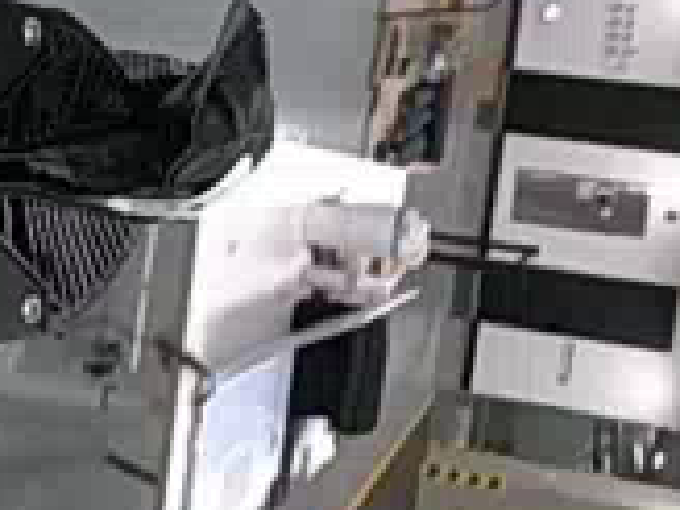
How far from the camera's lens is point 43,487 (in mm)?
2259

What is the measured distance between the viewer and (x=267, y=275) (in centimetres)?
140.8

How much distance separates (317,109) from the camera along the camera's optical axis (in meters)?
3.773

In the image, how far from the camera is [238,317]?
4.333ft

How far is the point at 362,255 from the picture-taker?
154.3cm

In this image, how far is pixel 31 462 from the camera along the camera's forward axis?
7.216 ft

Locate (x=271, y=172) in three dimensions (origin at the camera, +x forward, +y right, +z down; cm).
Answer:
(134.9, -9.9, -12.5)

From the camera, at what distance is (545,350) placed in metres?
8.449

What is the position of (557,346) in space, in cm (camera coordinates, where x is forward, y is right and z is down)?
(842.1, 206.2, 85.5)

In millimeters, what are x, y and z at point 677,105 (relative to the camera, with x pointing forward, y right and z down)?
(7941, 3119, -1371)

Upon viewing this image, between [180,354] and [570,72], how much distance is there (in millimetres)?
7569

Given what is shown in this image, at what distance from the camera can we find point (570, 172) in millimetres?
8202

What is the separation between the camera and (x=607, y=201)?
8163 millimetres

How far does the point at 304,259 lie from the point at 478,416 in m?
7.341

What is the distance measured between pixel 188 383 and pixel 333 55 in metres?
2.927
